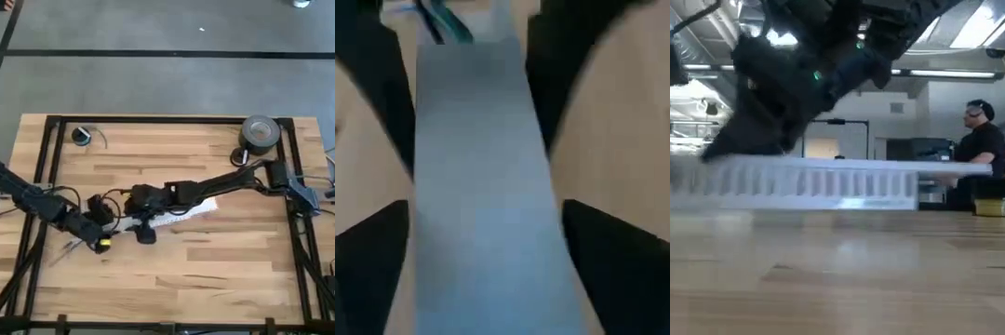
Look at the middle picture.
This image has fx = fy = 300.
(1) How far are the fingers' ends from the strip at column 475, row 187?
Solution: Roughly 1.3 cm.
